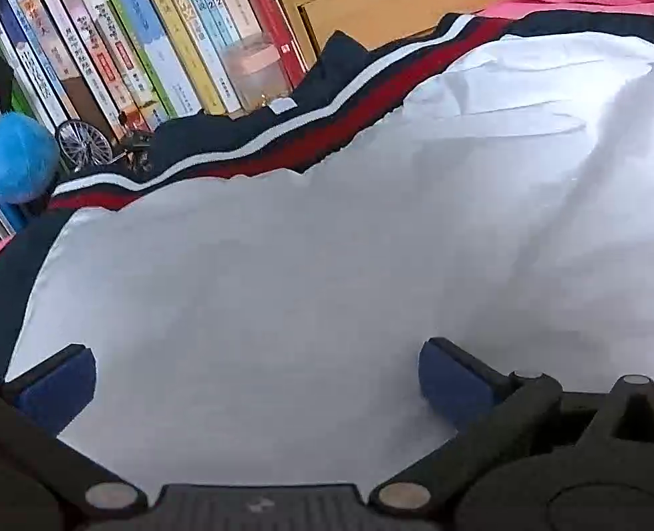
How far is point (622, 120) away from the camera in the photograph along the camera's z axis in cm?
18.4

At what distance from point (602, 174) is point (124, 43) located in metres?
0.426

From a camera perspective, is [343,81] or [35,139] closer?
[343,81]

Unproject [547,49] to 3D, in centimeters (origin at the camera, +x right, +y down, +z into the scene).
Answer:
(12.0, -10.9, 22.7)

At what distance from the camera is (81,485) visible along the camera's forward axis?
59 mm

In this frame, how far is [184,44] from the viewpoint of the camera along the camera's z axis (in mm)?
449

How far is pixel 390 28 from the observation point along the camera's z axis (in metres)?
0.457

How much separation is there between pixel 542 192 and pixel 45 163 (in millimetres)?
369

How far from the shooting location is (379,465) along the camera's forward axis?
0.122 metres

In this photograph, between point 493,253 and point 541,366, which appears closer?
point 541,366

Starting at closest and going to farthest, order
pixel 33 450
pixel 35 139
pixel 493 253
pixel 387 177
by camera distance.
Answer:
pixel 33 450
pixel 493 253
pixel 387 177
pixel 35 139

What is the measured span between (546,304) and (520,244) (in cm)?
2.7

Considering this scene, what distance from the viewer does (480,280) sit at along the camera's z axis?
159 mm

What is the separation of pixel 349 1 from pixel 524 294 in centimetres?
38.8

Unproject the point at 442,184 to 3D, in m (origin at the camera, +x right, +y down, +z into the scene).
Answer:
(0.047, -0.032, 0.196)

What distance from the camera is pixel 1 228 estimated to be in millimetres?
402

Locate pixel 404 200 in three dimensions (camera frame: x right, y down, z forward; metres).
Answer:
(0.031, -0.026, 0.197)

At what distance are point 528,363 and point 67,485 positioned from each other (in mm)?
121

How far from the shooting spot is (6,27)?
0.354 meters

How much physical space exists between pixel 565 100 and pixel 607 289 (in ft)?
0.347

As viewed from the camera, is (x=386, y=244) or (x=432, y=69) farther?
(x=432, y=69)

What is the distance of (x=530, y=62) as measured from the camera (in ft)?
0.743

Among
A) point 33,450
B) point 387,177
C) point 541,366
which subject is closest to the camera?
point 33,450
